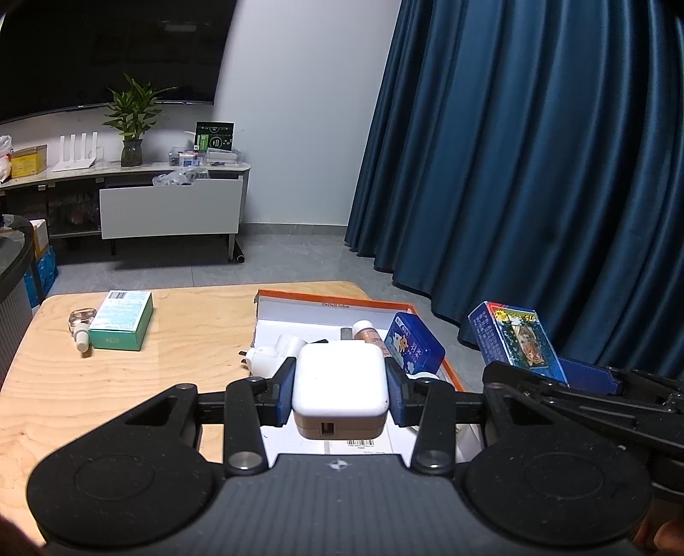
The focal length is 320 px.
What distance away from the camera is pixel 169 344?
37.2 cm

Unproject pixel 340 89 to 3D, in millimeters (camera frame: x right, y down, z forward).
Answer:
(-5, -1156, 1550)

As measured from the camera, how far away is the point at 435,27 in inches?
44.80

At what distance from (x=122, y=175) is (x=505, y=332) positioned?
1412 mm

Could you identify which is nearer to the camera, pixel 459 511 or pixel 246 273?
pixel 459 511

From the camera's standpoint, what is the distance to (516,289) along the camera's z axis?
3.510 feet

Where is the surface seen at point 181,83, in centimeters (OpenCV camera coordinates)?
(-76.8, -101.3, 115.4)

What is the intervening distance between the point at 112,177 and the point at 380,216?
137.4 cm

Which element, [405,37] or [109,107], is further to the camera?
[405,37]

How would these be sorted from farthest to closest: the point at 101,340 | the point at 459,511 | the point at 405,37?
the point at 405,37 > the point at 101,340 > the point at 459,511

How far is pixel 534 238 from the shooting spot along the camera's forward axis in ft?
3.195

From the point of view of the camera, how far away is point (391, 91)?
1.485m

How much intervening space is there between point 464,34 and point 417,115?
501 mm

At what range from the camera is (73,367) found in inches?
11.12

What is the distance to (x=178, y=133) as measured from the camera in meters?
1.343

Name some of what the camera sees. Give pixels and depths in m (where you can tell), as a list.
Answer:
- white square USB charger (341, 379): 0.129 m
- small clear bottle (81, 325)
- orange-rimmed white box (334, 300): 0.456 m
- white plug adapter (274, 353): 0.330 m
- blue tin (413, 349): 0.396 m
- wooden table (128, 385): 0.295 m

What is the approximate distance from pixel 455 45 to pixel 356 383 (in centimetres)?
165.8

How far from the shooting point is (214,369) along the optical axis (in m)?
0.355
